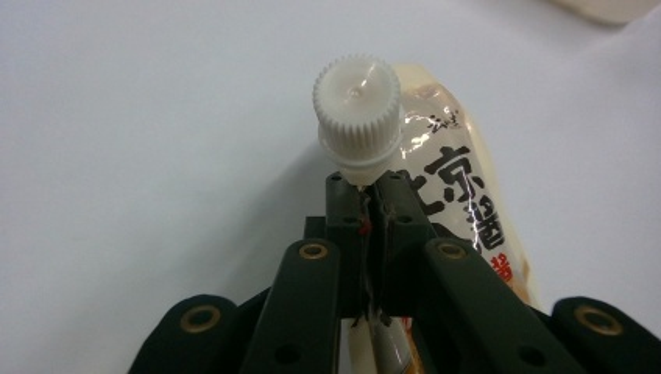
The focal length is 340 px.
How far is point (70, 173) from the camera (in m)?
0.156
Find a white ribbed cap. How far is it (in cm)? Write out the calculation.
Position in the image: (356, 86)
Endpoints: (357, 56), (357, 184)
Apparent size = 184 - 56 = 128 px
True size ≈ 3.4 cm
Distance from the camera = focal length * true size / apparent size = 340 * 3.4 / 128 = 9.0 cm
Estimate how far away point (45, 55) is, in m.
0.184
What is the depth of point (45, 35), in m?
0.190
